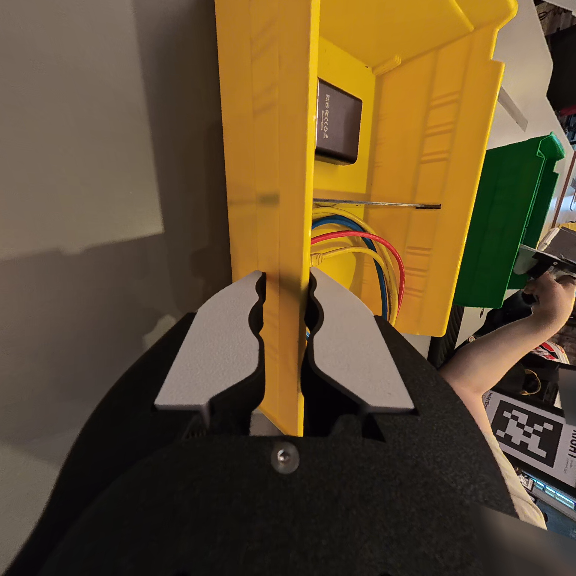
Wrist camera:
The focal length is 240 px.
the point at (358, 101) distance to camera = 210 mm
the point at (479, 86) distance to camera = 200 mm
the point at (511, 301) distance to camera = 1875 mm
